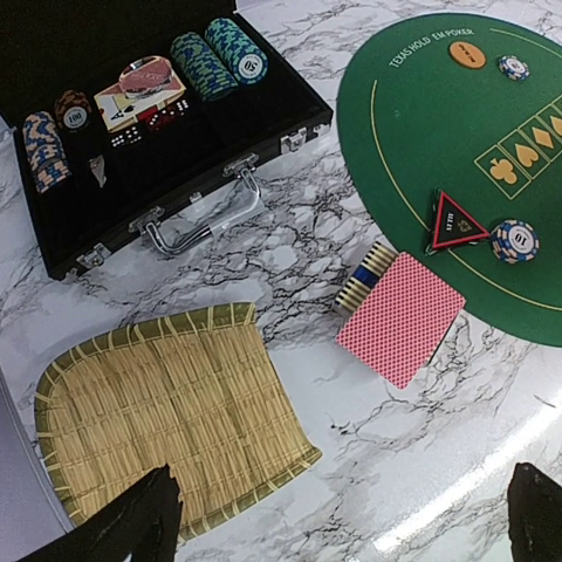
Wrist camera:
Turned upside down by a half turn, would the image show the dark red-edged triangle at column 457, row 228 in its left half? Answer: yes
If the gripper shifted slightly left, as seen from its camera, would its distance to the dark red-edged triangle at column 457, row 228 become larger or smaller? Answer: larger
